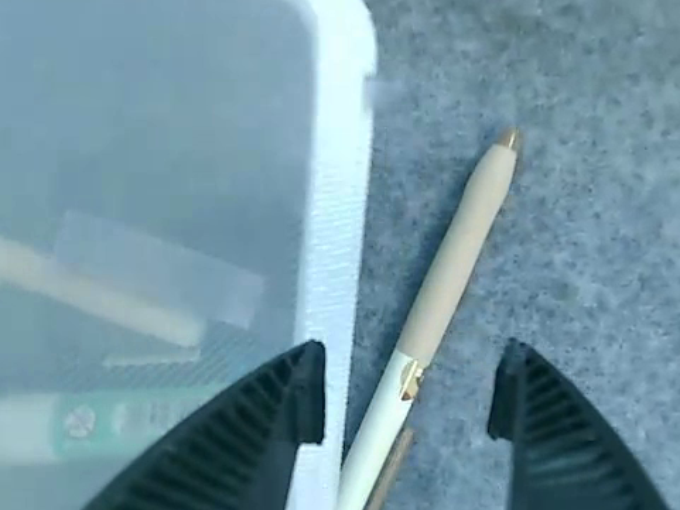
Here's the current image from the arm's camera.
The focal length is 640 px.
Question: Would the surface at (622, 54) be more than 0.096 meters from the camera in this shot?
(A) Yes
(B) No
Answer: A

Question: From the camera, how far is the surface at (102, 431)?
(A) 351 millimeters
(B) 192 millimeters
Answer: B

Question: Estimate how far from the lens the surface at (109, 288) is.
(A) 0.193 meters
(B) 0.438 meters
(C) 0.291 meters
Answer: A

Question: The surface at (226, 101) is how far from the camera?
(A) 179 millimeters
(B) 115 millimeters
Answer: A

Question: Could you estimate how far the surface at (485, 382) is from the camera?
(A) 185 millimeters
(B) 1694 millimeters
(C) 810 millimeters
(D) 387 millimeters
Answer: A

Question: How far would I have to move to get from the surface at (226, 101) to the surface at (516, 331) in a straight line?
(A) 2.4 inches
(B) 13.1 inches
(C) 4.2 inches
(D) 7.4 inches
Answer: C

